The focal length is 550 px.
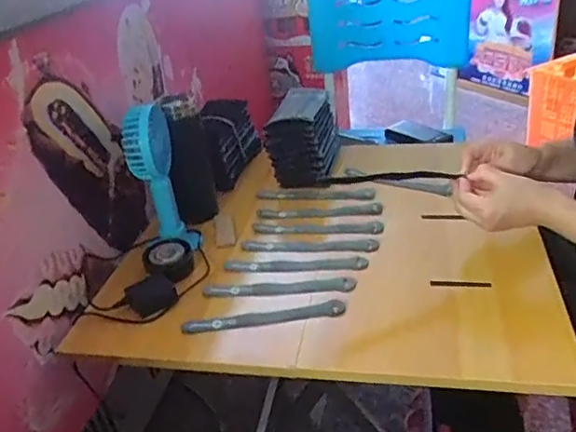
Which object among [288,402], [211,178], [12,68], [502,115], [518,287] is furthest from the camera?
[502,115]

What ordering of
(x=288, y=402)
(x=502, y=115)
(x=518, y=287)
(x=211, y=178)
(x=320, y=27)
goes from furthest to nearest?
(x=502, y=115) > (x=320, y=27) > (x=288, y=402) > (x=211, y=178) > (x=518, y=287)

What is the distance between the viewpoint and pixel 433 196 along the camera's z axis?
88.1cm

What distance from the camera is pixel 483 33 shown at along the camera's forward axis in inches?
92.91

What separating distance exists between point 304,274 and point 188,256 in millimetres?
169

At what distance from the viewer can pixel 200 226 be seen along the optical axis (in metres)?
0.86

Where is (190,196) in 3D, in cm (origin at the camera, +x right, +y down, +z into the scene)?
(-15.1, -3.0, 85.2)

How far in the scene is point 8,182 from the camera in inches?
23.88

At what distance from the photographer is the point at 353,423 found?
3.480ft

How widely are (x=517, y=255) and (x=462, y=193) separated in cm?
17.4

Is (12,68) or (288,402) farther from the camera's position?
(288,402)

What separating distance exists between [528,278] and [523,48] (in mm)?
2187

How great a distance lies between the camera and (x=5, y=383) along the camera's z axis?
0.63 metres

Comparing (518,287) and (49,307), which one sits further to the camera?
(518,287)

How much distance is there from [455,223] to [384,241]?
0.12 meters

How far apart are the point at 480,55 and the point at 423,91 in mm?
354

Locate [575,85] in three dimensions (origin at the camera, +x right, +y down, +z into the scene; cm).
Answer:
(106.2, -48.4, 203.3)

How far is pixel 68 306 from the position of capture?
0.72 meters

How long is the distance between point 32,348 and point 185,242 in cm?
24.2

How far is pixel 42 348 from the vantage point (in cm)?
67.6

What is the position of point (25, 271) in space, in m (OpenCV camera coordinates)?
(-0.309, 0.065, 0.649)

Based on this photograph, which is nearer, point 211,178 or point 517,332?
point 517,332

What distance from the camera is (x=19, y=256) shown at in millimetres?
635
